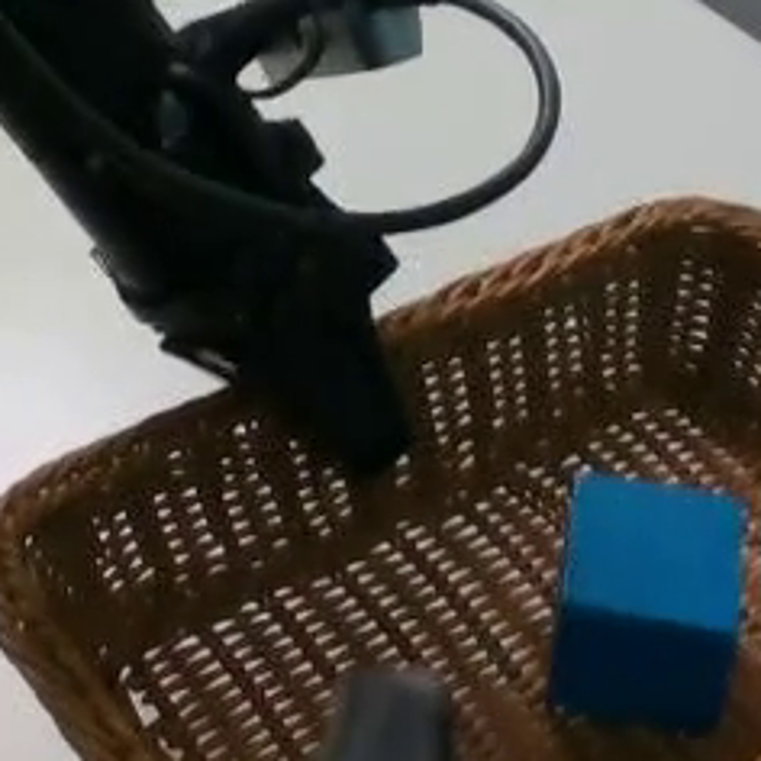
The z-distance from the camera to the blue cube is 0.619 meters.
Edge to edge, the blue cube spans 0.054 meters.
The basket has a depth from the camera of 0.648 meters.
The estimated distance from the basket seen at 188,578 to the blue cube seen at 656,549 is 0.152 meters.
